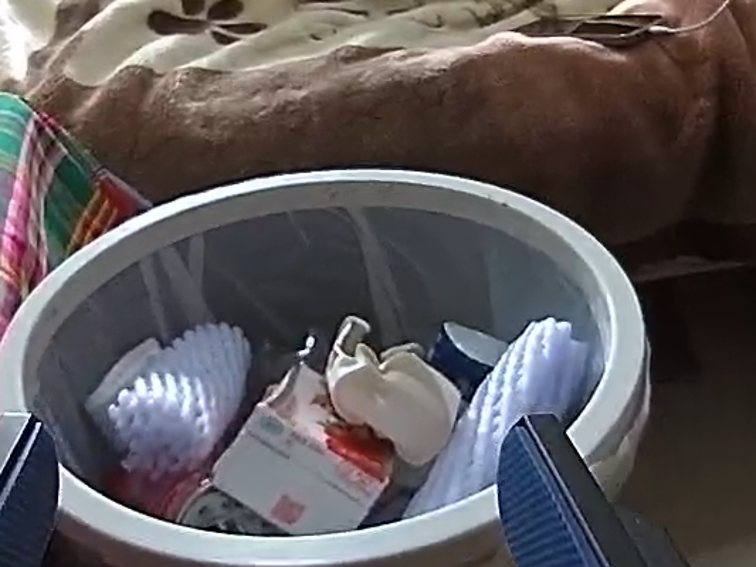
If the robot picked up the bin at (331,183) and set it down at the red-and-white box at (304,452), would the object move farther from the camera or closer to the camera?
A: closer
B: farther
A
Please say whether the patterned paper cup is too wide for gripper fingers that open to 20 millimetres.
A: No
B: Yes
B
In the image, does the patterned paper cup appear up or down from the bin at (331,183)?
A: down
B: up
A
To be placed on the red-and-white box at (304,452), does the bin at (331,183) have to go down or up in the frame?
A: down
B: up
A
